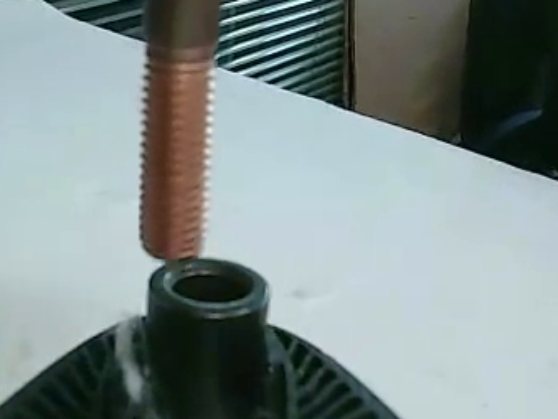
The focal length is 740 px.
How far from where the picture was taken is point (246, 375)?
0.391ft

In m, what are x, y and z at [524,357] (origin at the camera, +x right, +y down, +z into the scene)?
(0.096, 0.058, 0.300)

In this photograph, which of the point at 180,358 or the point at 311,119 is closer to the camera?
the point at 180,358

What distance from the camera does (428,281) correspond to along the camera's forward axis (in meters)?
0.337

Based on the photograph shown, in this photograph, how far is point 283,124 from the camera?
464 millimetres

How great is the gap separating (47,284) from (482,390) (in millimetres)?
188

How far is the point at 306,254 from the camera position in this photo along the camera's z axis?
0.347m

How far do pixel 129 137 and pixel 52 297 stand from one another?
0.154 m

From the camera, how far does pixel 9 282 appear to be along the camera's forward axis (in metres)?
0.327

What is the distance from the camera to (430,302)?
0.324m

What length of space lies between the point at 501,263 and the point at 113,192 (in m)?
0.199

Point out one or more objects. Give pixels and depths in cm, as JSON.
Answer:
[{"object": "black sleeve", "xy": [203, 376], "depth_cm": 11.6}]

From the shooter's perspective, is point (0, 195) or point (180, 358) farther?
point (0, 195)

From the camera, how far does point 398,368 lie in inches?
11.28

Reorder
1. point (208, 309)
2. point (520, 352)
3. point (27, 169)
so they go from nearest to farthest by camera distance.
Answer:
point (208, 309) → point (520, 352) → point (27, 169)

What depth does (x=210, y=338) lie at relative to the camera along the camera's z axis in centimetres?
11.4

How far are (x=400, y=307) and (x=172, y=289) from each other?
212 millimetres

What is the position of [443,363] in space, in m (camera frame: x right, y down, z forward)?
(0.063, 0.060, 0.292)
